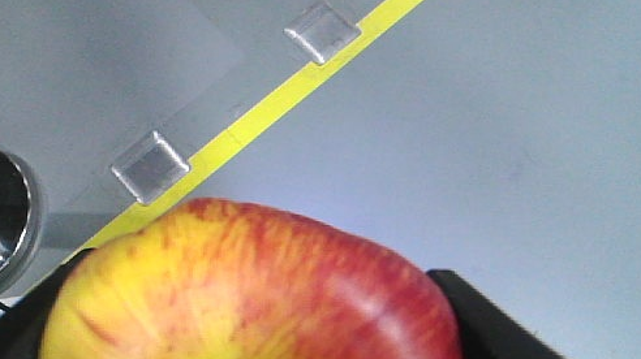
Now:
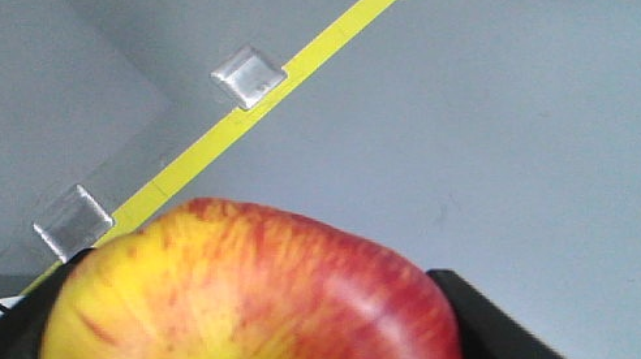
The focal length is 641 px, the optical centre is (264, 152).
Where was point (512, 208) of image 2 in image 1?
[588, 168]
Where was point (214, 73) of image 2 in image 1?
[287, 29]
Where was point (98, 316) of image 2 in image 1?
moved
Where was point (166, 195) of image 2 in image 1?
[240, 144]
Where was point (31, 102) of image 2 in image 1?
[108, 51]
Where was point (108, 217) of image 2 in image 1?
[184, 163]
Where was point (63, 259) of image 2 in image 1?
[140, 201]
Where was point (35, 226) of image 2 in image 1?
[113, 170]
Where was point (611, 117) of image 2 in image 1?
out of view
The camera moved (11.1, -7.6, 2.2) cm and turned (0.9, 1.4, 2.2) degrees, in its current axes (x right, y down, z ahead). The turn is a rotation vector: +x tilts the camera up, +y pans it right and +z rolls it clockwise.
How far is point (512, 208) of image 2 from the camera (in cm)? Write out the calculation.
In image 1: (588, 168)
Lens distortion: small
Corrected for the turn = (588, 168) rotated by (-0.9, -1.4, -2.2) degrees = (569, 166)
Parallax in x = 569 − 512 = 57 px
Pixels from centre = 569 − 264 = 305 px
Depth = (focal length × move right − pixels from centre × move ahead) ÷ parallax = (641 × 11.1 − 305 × 2.2) ÷ 57 = (7115.1 − 671) ÷ 57 = 6444.1 ÷ 57 = 113.1 cm
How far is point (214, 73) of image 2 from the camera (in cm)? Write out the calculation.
In image 1: (287, 29)
Lens distortion: small
Corrected for the turn = (287, 29) rotated by (-0.9, -1.4, -2.2) degrees = (267, 39)
Parallax in x = 267 − 214 = 53 px
Pixels from centre = 267 − 264 = 3 px
Depth = (focal length × move right − pixels from centre × move ahead) ÷ parallax = (641 × 11.1 − 3 × 2.2) ÷ 53 = (7115.1 − 6.6) ÷ 53 = 7108.5 ÷ 53 = 134.1 cm
